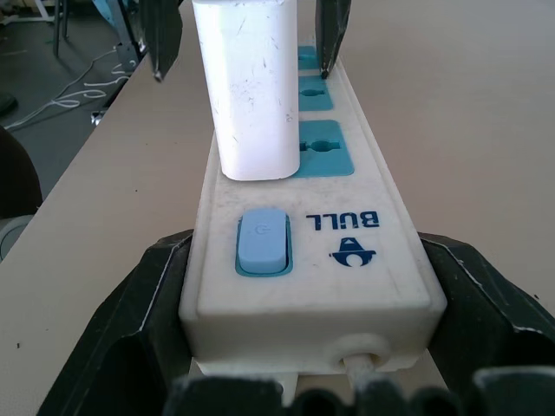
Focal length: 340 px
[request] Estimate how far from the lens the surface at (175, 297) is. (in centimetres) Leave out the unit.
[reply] 7.0
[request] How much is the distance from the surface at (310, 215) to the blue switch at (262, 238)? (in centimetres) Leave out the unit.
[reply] 1.6
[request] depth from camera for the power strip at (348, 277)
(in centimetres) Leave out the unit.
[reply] 7.2
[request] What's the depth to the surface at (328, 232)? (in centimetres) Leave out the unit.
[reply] 8.1
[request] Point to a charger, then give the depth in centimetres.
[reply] (251, 86), 8.0 cm
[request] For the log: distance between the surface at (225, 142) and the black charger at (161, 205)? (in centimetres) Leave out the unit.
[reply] Can't see any black charger.
